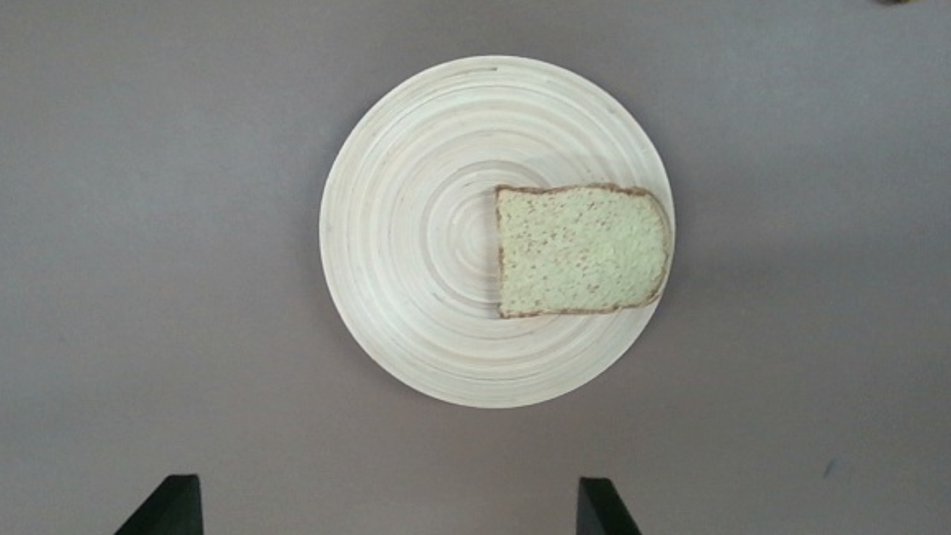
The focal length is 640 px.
To get to the plate at (474,125), what vertical direction in the photo does the slice at (586,249) need to move in? Answer: up
Does the slice at (586,249) come in narrower than 9.5 inches? Answer: Yes
